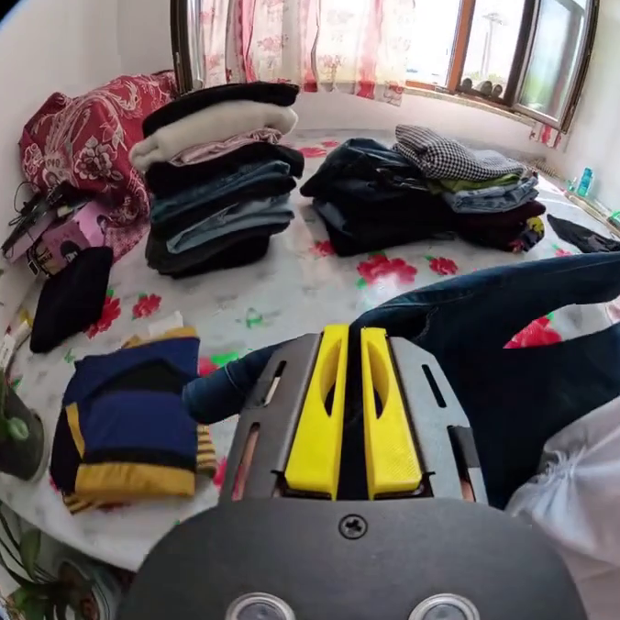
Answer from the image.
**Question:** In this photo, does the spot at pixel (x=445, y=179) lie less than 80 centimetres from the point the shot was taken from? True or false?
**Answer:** true

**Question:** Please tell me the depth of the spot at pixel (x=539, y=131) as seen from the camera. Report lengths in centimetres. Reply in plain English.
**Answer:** Close to 127.4 centimetres.

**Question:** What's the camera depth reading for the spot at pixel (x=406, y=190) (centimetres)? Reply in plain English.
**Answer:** Looks like 58.5 centimetres.

